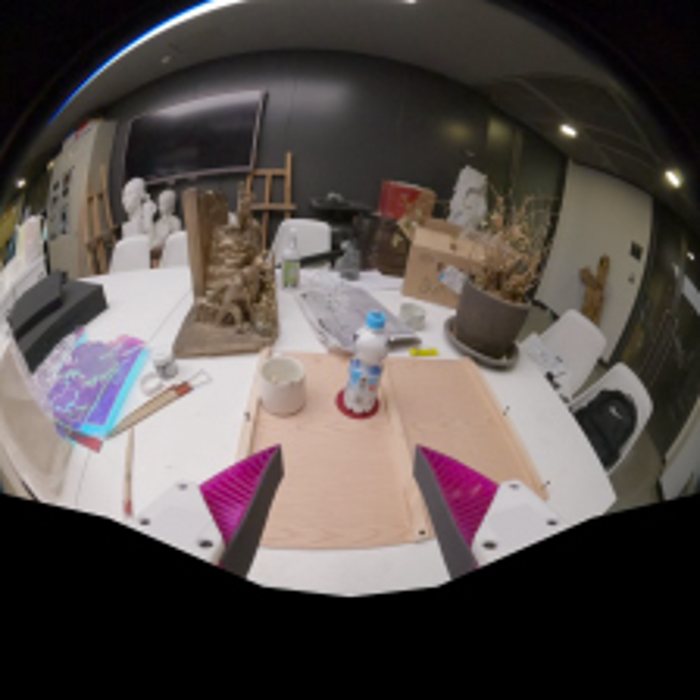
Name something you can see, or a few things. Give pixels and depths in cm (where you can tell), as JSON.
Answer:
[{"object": "wooden model", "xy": [226, 276], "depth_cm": 66.1}, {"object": "white table", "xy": [189, 439], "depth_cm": 41.3}, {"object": "small pale cup", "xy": [282, 385], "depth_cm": 45.6}, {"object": "small water bottle", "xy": [367, 367]}, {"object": "dark pot", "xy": [492, 320], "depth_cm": 67.3}, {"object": "tan mat", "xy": [360, 464], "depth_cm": 43.8}]

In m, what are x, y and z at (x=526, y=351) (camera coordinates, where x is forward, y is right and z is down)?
(1.365, 1.025, 0.018)

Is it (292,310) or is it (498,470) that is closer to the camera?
(498,470)

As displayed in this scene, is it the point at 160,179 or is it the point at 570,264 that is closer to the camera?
the point at 160,179

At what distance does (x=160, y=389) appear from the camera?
483 millimetres

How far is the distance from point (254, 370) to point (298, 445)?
225 millimetres

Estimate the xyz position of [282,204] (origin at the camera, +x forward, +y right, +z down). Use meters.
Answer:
(2.135, -0.613, -1.278)

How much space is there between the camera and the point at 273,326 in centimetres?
66.6

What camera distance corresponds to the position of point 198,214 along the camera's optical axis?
532 mm

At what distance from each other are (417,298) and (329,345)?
53.3 cm

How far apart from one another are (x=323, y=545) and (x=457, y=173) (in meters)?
3.066

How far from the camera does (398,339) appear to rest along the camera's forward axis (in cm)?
73.1

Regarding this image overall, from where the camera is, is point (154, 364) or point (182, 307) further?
point (182, 307)

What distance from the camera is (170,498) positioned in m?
0.078

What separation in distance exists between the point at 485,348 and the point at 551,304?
12.281ft

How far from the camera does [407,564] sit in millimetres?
294

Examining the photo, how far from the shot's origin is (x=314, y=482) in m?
0.395

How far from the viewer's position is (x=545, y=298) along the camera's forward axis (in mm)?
3384
